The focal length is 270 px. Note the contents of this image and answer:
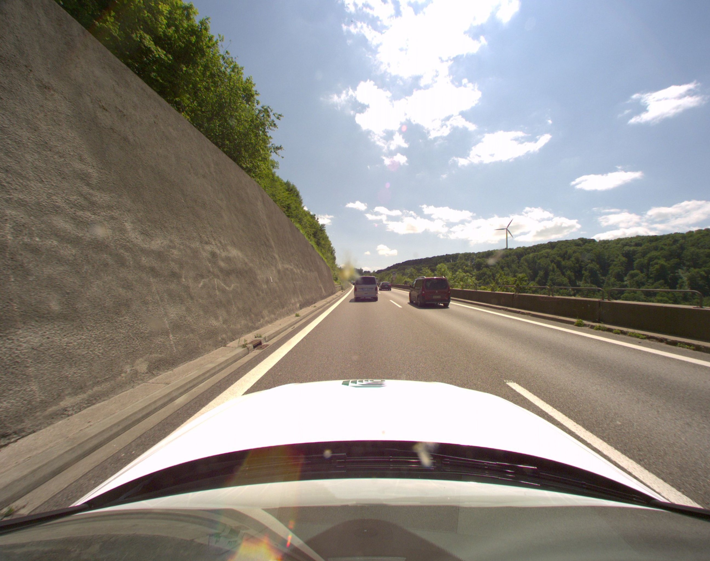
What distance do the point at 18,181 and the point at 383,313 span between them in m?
11.0

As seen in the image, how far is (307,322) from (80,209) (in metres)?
6.94

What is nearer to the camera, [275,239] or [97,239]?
[97,239]

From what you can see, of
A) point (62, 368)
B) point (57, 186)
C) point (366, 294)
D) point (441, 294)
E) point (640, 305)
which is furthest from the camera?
point (366, 294)

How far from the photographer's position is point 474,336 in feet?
23.8

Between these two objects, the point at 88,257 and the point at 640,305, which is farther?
the point at 640,305

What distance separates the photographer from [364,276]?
64.8 ft

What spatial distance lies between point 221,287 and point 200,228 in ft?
4.89

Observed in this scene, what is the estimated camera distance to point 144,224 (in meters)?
4.64

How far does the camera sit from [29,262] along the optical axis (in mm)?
2845

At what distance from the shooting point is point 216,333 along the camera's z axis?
5.66 meters

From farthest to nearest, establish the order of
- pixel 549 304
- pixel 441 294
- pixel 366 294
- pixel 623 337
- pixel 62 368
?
pixel 366 294 → pixel 441 294 → pixel 549 304 → pixel 623 337 → pixel 62 368

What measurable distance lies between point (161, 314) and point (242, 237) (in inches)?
182

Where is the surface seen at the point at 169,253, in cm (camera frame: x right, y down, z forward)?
(-361, -47, 504)

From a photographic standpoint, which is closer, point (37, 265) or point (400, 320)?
point (37, 265)

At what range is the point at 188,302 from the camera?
5.11 meters

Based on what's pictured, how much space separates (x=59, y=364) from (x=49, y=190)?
2108 millimetres

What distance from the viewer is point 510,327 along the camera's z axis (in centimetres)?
858

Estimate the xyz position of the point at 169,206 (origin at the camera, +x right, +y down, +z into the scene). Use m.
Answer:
(-3.92, -1.47, 5.46)

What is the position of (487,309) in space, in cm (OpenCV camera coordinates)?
(674, 158, 1403)

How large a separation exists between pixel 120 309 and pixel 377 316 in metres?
8.83

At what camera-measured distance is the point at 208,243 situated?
646 cm

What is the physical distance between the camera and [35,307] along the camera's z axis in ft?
9.18
